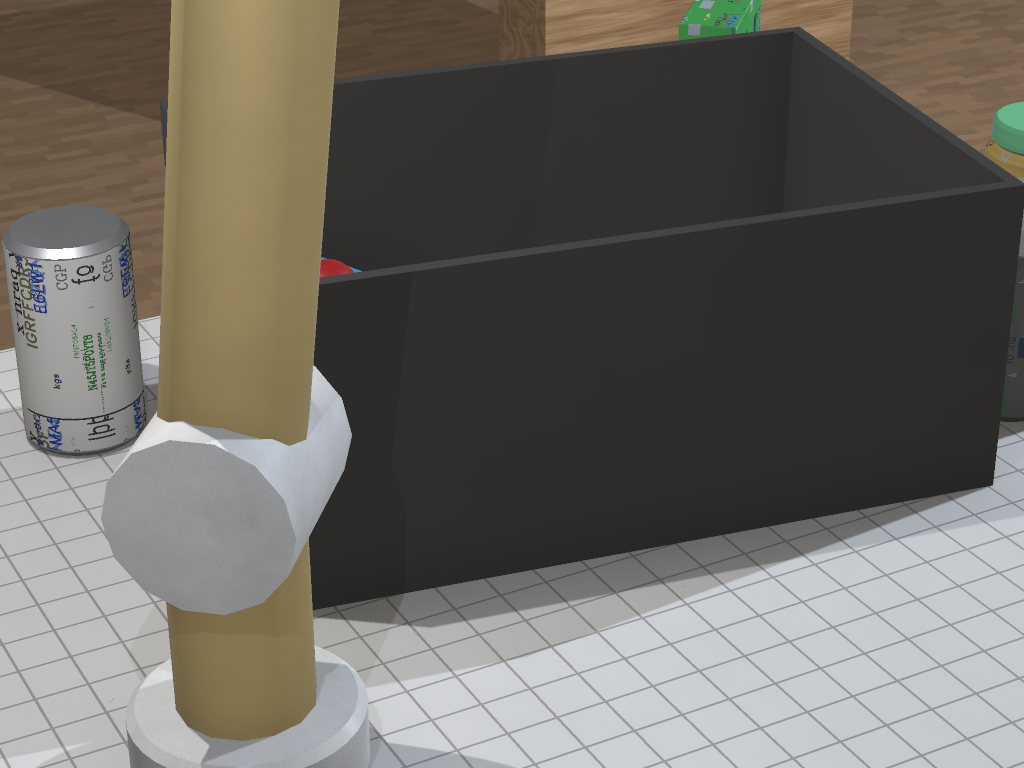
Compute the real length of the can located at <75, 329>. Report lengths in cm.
13.4
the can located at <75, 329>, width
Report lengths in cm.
6.5
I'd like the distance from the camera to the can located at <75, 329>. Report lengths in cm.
115.2
